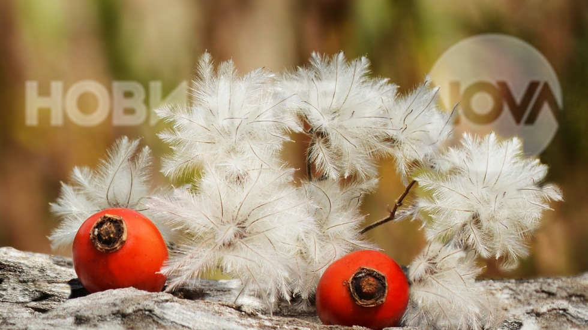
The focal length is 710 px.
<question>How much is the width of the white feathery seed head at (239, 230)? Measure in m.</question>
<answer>I'd say 0.026 m.</answer>
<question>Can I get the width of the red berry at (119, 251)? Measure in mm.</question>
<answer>Around 15 mm across.</answer>
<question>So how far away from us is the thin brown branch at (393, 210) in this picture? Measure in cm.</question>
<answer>Depth: 12.4 cm.</answer>
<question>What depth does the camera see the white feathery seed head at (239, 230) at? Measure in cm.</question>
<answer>I'd say 11.2 cm.</answer>
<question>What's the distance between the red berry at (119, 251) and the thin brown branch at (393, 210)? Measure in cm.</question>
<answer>It's about 4.7 cm.</answer>
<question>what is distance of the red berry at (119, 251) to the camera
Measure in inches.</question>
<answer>Roughly 4.4 in from the viewpoint.</answer>
